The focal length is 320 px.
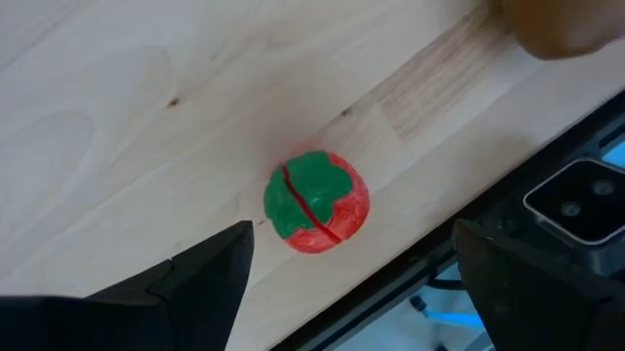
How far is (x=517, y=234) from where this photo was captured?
178 mm

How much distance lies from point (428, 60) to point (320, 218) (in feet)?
0.299

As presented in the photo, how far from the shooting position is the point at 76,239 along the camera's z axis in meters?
0.145

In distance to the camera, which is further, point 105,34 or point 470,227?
point 105,34

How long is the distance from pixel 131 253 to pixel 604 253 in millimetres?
221

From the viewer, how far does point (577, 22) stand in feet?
0.376

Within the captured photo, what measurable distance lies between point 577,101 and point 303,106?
0.154 meters

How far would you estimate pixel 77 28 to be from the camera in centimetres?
11.5

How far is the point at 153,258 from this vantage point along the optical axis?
15.6 centimetres

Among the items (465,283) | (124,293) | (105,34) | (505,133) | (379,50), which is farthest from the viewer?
(505,133)

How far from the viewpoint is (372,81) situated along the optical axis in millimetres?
145

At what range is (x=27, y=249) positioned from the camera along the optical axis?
0.465 ft

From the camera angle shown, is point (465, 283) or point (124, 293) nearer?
point (124, 293)

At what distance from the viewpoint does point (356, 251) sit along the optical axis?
0.181m

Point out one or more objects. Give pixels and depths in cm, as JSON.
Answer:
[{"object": "green-topped strawberry", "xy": [316, 203], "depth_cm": 11.7}]

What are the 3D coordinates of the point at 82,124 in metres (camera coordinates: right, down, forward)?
(-0.095, -0.022, 0.127)

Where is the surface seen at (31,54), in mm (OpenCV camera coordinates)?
(-104, -46, 115)

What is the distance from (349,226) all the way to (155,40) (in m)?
0.104
